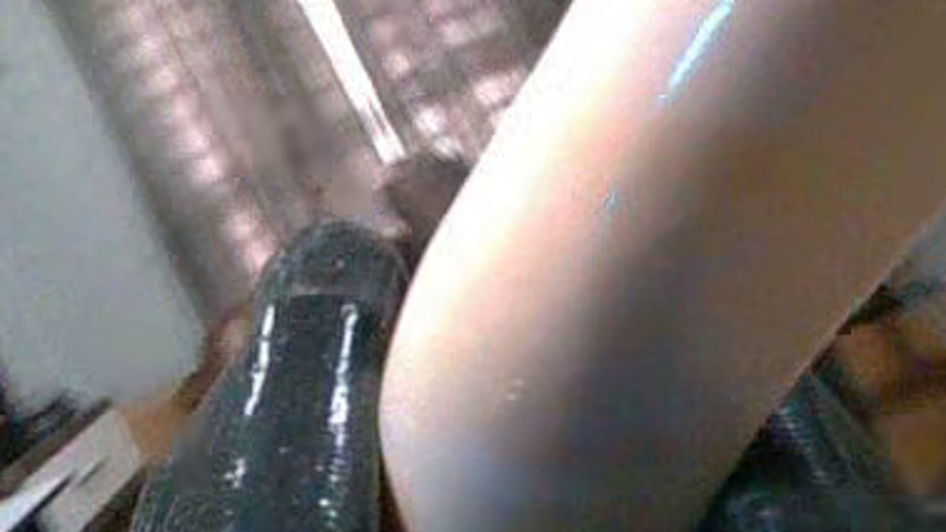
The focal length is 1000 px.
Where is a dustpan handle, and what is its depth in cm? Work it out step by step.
Position in the image: (737, 143)
Edge pixels: (555, 38), (878, 281)
Span in the image = √((878 − 555)² + (281 − 38)²) = 404 px
Real span ≈ 2.4 cm
Depth = focal length × real span ÷ span in the image = 1000 × 2.4 ÷ 404 = 5.9 cm
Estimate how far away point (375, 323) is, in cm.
7.2
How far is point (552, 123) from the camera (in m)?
0.060
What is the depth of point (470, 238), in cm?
6.3
